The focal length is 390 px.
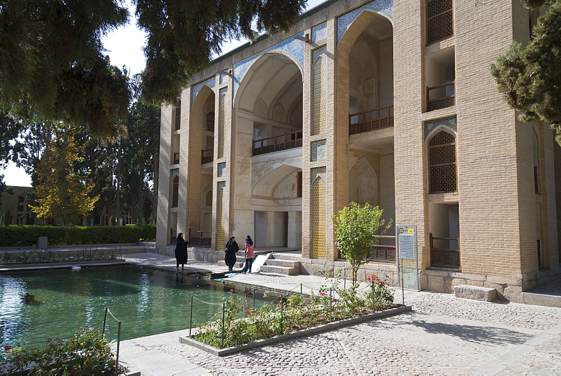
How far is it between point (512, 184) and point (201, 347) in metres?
7.91

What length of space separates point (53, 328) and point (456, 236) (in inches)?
425

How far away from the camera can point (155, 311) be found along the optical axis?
27.8 ft

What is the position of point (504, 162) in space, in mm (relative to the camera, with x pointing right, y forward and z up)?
(5348, 9328, 602)

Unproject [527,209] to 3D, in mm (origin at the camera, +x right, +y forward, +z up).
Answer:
(6001, 9492, -531)

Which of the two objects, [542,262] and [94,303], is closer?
[94,303]

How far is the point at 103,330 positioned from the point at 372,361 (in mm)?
3388

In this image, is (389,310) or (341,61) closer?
(389,310)

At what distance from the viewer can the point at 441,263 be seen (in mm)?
10625

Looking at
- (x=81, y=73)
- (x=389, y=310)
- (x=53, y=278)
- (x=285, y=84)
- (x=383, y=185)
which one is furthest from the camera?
(x=285, y=84)

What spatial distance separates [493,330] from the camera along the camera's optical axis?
6.48m

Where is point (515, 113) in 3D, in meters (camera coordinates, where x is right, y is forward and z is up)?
(5.57, 9.25, 1.77)

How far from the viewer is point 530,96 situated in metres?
5.62

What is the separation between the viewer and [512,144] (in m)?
9.21

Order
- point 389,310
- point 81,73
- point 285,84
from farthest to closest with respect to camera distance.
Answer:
point 285,84 → point 389,310 → point 81,73

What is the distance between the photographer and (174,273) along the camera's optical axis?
14.6 metres

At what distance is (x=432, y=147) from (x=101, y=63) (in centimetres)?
896

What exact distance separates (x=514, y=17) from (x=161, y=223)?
18350 mm

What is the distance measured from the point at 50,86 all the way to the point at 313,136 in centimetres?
1061

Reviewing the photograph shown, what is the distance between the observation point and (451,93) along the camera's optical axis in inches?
499

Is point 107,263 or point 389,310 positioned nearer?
point 389,310

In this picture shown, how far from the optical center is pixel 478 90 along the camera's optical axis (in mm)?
9953

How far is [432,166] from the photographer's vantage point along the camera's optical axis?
36.2ft
